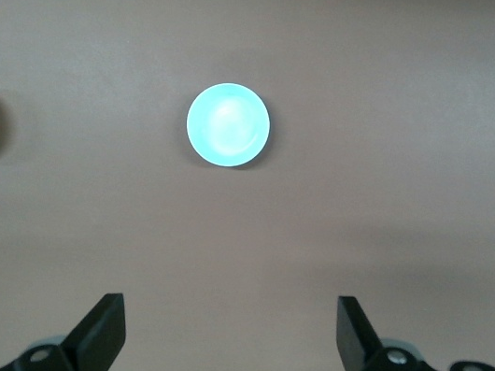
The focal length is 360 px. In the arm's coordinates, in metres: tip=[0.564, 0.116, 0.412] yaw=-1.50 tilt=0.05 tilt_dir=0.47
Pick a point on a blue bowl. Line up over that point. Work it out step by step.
Blue bowl: pixel (228, 125)
Going straight down, the gripper lands at: (254, 192)
Offset right in the picture ≈ -0.039 m
Offset up in the picture ≈ 0.105 m
Picture right, in the arm's axes = (cos(yaw), sin(yaw)) = (cos(-1.50), sin(-1.50)) = (0.071, -0.997)
Picture up, in the arm's axes = (-sin(yaw), cos(yaw)) = (0.997, 0.071)
Move = offset right × picture right + offset up × picture up = -0.039 × (0.071, -0.997) + 0.105 × (0.997, 0.071) = (0.102, 0.046) m
New position = tip + move = (0.564, 0.116) + (0.102, 0.046) = (0.666, 0.162) m
Distance to move = √(0.102² + 0.046²) = 0.112 m
Already lined up (within 0.02 m)? 0.112 ≥ 0.02, so no
